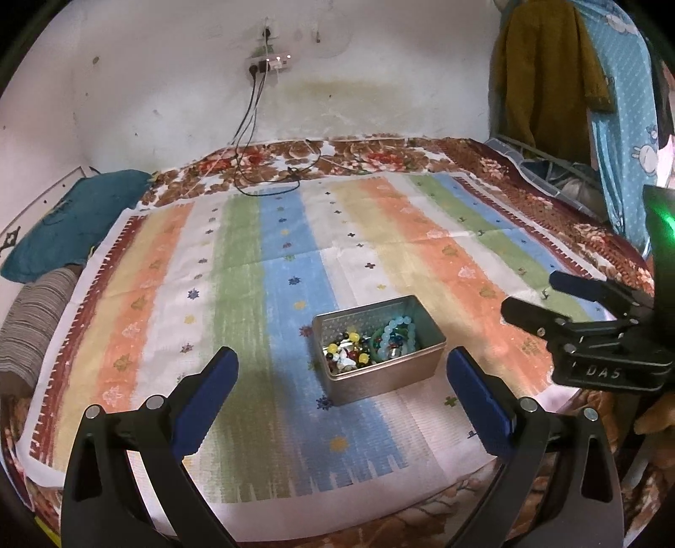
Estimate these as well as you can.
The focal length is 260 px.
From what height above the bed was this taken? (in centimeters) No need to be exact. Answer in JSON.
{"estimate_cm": 30}
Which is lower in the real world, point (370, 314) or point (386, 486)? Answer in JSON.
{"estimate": "point (386, 486)"}
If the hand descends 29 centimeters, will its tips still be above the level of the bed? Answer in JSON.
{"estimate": false}
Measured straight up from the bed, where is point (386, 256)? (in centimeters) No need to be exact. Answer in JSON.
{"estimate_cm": 0}
